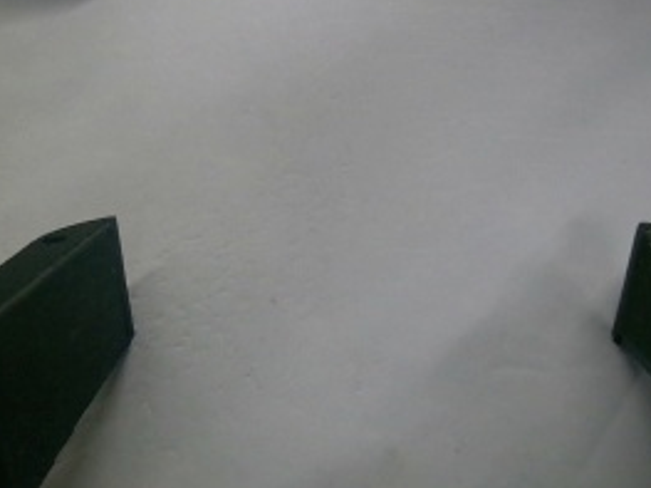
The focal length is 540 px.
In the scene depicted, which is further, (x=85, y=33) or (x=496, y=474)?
(x=85, y=33)

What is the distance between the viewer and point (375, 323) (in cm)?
9.8

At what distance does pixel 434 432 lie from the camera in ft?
0.294

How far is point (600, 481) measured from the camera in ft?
0.283

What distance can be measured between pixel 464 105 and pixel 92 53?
0.087 meters

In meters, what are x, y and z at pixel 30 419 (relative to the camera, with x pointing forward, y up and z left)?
(0.066, -0.022, 0.036)

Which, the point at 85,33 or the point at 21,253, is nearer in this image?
the point at 21,253

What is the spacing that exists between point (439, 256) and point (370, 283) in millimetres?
15

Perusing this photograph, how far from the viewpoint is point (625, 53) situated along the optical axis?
131 mm

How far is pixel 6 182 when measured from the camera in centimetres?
11.1

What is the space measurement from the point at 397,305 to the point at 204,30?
82 millimetres

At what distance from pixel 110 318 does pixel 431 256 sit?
0.194 ft

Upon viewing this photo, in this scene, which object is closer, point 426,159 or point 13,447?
point 13,447

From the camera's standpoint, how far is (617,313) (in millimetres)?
96

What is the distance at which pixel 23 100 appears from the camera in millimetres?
120

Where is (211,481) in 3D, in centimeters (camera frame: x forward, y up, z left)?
(8.6, -3.8, 1.8)

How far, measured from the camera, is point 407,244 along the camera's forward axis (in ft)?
0.348

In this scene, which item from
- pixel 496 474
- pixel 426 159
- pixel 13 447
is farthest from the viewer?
pixel 426 159

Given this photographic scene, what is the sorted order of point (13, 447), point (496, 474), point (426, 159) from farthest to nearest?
1. point (426, 159)
2. point (496, 474)
3. point (13, 447)

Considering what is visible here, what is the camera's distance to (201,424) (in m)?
0.090

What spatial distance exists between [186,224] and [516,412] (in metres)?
0.071

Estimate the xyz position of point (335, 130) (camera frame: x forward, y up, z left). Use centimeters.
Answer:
(11.8, 2.5, -0.2)
